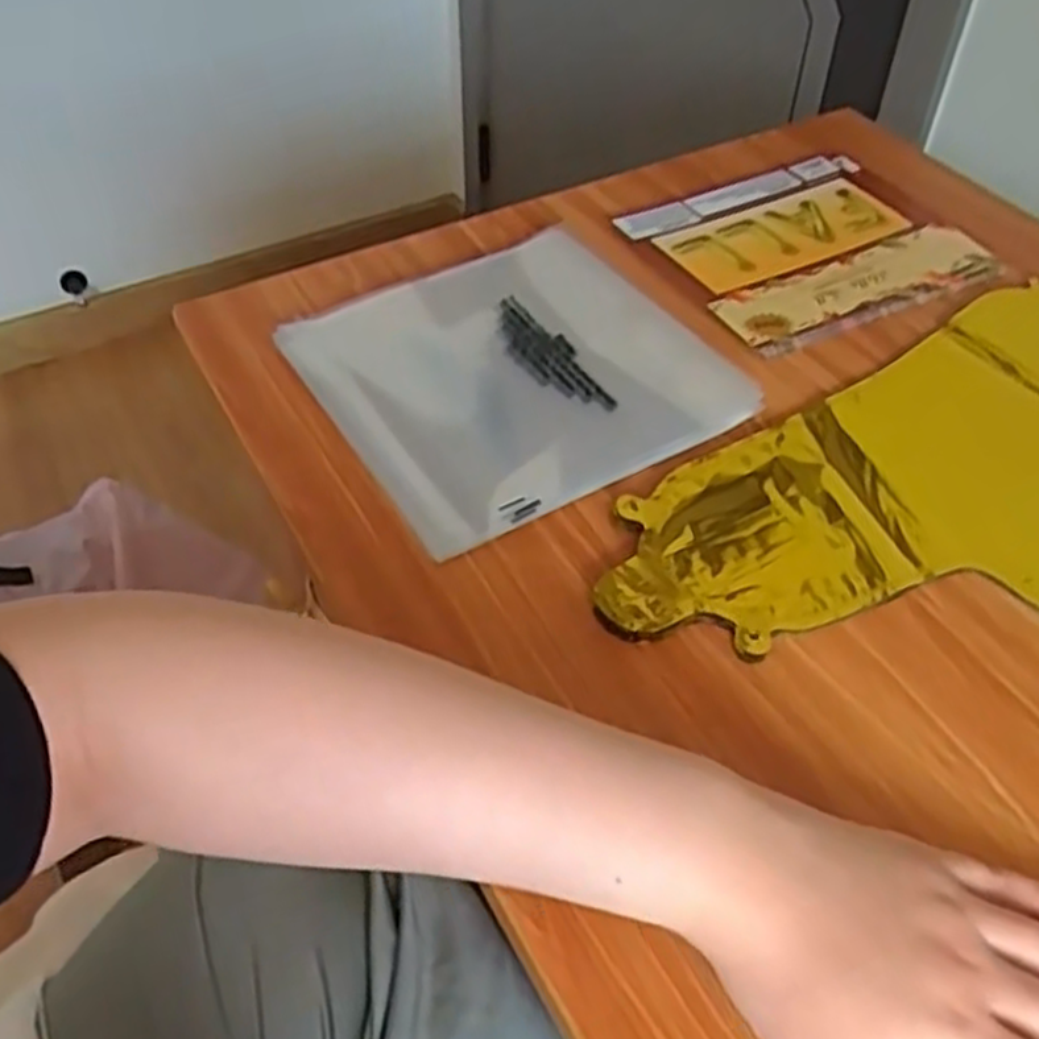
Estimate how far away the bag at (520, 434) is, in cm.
55.7
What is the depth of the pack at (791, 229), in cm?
65.9
